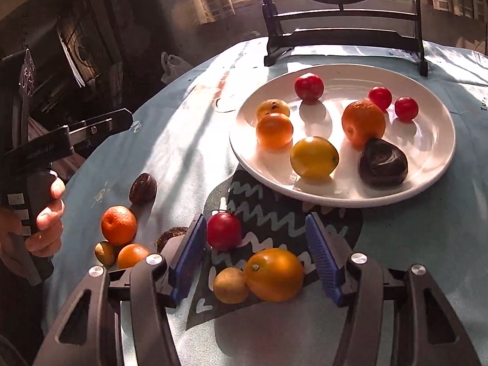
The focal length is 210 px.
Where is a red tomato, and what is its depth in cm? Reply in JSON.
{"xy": [223, 231], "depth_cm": 16.0}
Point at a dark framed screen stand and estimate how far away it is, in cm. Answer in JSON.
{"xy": [344, 37], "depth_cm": 38.7}
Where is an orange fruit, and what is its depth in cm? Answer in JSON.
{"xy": [274, 273], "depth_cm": 11.3}
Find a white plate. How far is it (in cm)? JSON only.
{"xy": [438, 158], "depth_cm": 14.2}
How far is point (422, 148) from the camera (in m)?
0.173
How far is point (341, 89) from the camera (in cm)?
28.4
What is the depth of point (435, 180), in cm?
11.9
